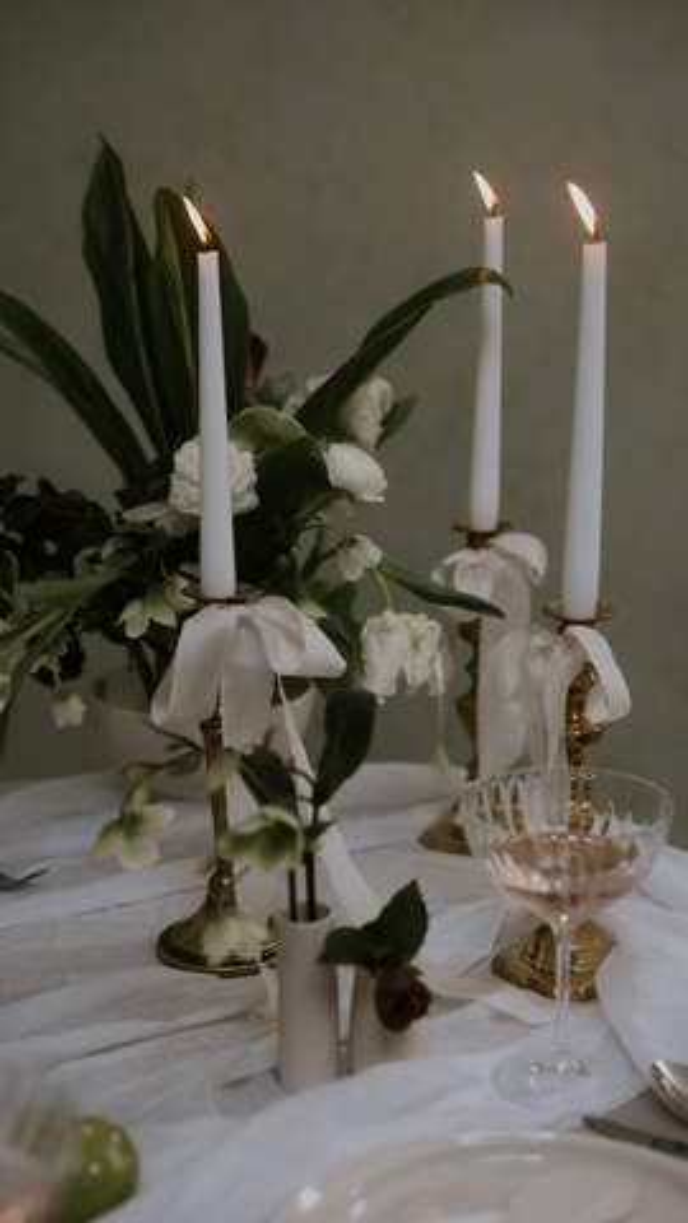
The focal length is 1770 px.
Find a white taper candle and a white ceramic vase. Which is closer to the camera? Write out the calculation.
White taper candle: pixel (587, 439), depth: about 97.4 cm
White ceramic vase: pixel (149, 745), depth: about 116.1 cm
Depths: 97.4 < 116.1
Closer to the camera: white taper candle
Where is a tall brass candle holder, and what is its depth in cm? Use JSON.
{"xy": [579, 816], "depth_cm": 93.4}
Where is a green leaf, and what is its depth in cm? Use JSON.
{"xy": [123, 289], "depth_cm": 111.1}
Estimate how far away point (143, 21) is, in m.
1.54
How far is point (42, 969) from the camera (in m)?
0.98
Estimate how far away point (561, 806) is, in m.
0.93
